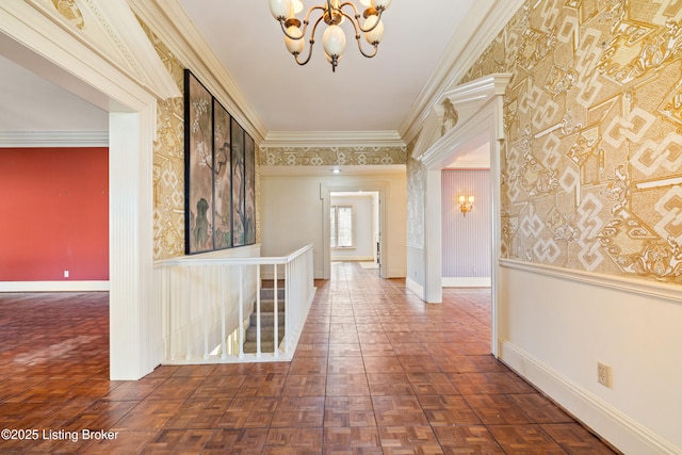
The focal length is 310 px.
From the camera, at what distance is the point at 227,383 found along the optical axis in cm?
237

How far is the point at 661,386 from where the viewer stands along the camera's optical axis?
4.51 feet

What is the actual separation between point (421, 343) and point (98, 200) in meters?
6.39

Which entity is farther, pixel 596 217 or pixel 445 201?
pixel 445 201

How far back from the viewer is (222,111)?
4031 millimetres

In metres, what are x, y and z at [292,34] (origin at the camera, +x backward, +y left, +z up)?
(-1.98, 0.31, 1.22)

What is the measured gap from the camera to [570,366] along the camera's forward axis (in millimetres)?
1901

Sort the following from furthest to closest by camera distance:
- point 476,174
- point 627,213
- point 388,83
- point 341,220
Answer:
point 341,220, point 476,174, point 388,83, point 627,213

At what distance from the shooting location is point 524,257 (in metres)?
2.37

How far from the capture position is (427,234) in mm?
5062

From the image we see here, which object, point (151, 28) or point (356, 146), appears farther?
point (356, 146)

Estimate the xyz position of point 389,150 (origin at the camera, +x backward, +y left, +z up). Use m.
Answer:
(-6.50, -1.00, 1.59)

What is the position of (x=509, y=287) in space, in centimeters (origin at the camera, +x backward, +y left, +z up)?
(-256, -138, -49)

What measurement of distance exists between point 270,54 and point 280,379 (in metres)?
3.20

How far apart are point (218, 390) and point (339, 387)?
2.84ft

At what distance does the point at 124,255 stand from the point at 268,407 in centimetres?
155

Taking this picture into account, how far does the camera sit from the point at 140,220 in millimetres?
2398

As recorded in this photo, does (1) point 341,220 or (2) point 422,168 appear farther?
(1) point 341,220

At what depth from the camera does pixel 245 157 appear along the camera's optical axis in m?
5.19

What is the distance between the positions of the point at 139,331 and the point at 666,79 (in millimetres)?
3449

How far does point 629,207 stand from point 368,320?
3016 millimetres

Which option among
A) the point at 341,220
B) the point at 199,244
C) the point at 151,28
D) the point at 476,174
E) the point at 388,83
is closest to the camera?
the point at 151,28

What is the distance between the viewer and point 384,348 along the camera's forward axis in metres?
3.04
